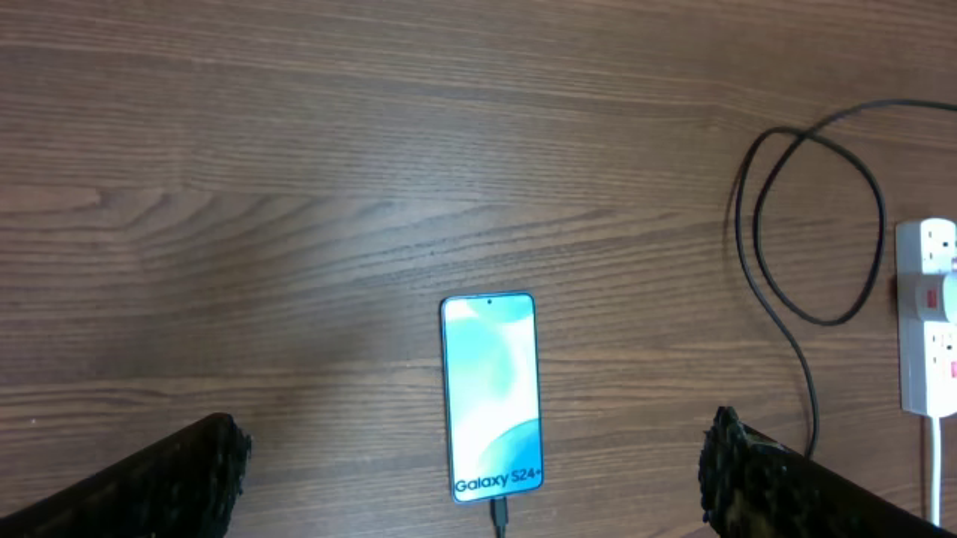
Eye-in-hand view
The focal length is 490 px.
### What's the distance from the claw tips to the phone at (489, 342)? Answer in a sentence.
The gap from the gripper tips to the phone is around 11.1 in.

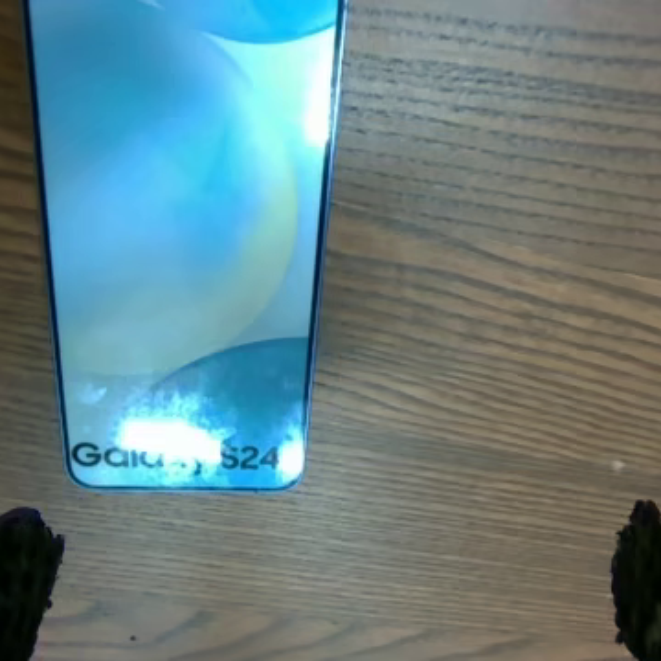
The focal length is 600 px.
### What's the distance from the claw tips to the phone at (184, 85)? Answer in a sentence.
The gap from the gripper tips to the phone is around 4.5 in.

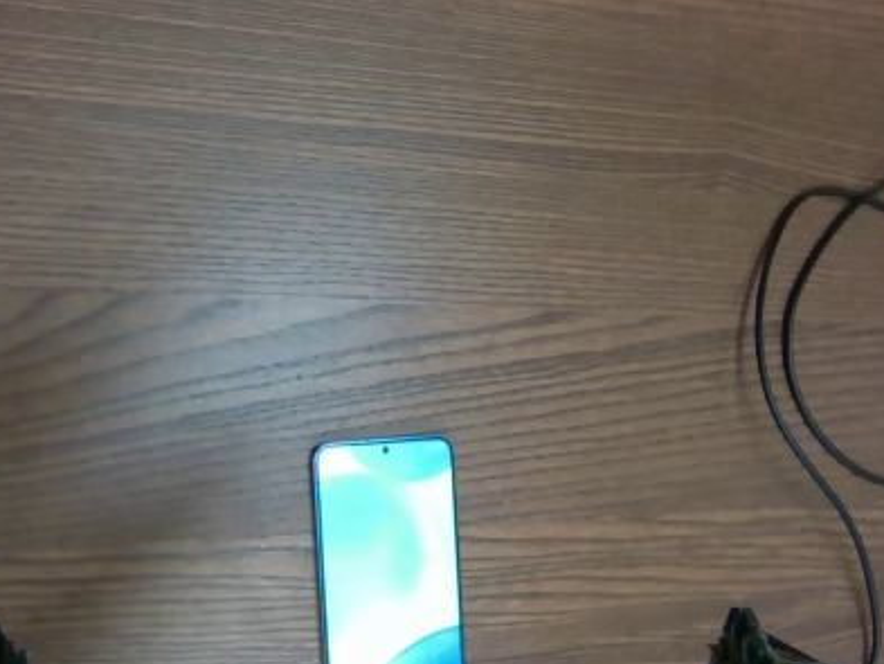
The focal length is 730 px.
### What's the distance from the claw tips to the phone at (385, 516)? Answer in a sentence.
The gap from the gripper tips to the phone is around 11.1 in.

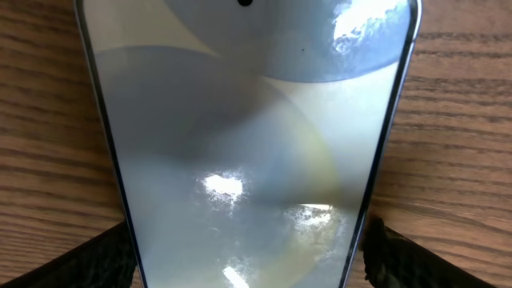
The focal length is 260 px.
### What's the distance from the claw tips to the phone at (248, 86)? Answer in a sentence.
The gap from the gripper tips to the phone is around 2.3 in.

